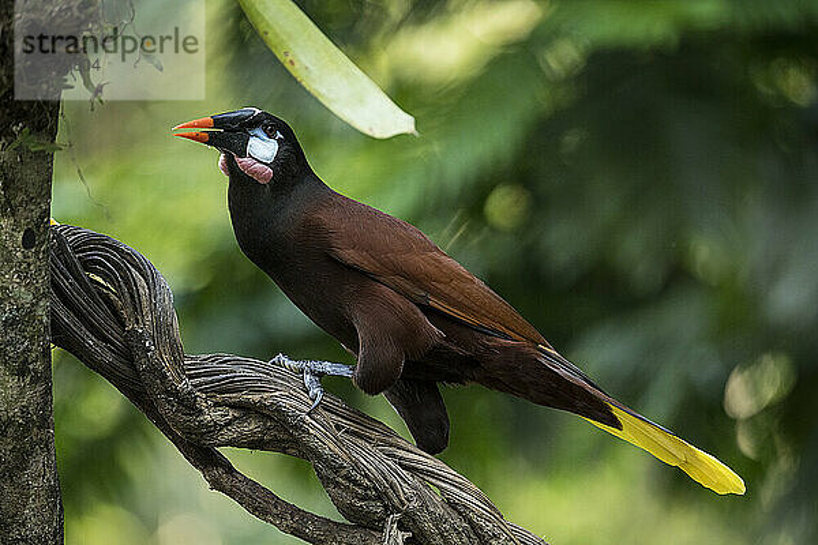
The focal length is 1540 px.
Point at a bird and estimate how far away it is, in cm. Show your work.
Position in the image: (402, 300)
Opposite edges: (173, 128), (742, 492)
Size in the image = √((742 - 173)² + (492 - 128)²) = 675 px
Real size ≈ 46.0 cm
Depth = focal length · real size / size in the image = 1540 · 46.0 / 675 = 104.9 cm
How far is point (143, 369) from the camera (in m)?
0.96
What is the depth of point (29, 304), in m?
0.90
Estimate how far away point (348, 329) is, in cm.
105.7
